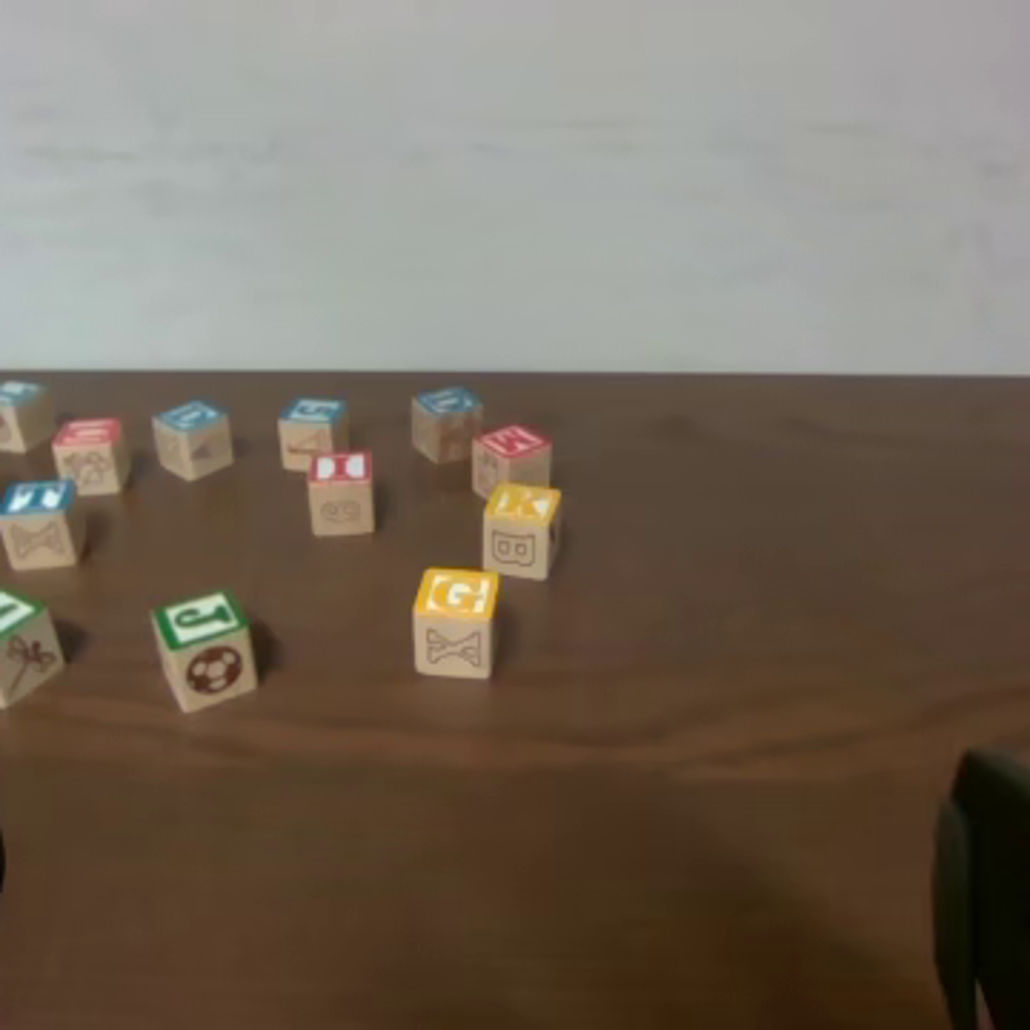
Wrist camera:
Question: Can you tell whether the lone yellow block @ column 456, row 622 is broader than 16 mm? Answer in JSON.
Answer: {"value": true}

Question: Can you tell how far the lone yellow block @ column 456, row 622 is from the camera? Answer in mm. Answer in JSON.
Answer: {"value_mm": 348}

